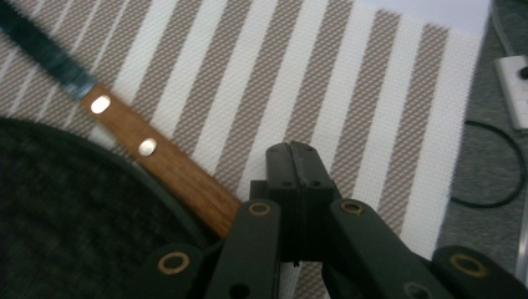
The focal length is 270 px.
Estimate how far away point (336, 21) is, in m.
0.125
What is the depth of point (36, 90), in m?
0.121
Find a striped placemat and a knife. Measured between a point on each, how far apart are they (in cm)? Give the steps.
Striped placemat: pixel (336, 75), depth ≈ 12.0 cm
Knife: pixel (194, 187), depth ≈ 10.4 cm
Gap across the image ≈ 7.6 cm
Depth gap = 12.0 − 10.4 = 1.6 cm
Straight-line distance = √(gap across the image² + depth gap²) = √(7.6² + 1.6²) = 7.8 cm
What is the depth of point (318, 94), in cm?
11.9
